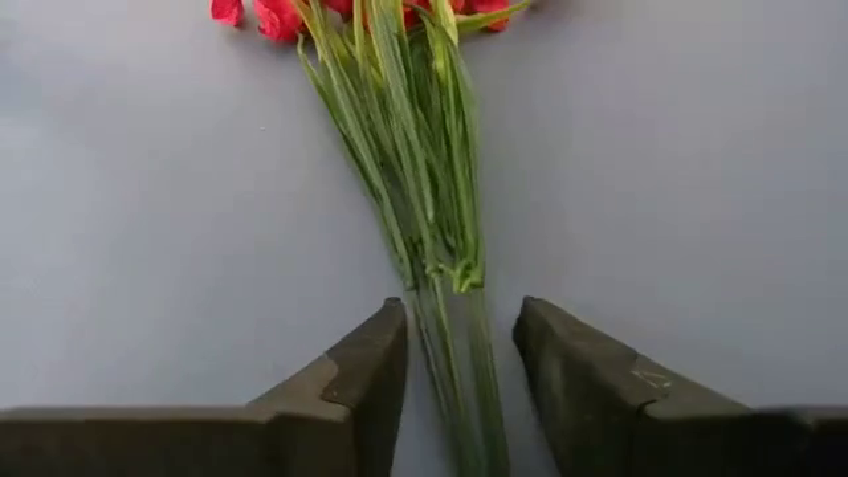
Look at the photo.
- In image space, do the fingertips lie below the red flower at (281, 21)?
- Yes.
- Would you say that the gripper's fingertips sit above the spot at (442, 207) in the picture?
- No.
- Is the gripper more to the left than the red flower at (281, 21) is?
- no
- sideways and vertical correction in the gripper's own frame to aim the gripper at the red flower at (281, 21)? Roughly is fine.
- It's 6 cm left and 8 cm up in the gripper's frame.
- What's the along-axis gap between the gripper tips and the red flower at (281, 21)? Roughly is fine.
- Something like 7 cm.
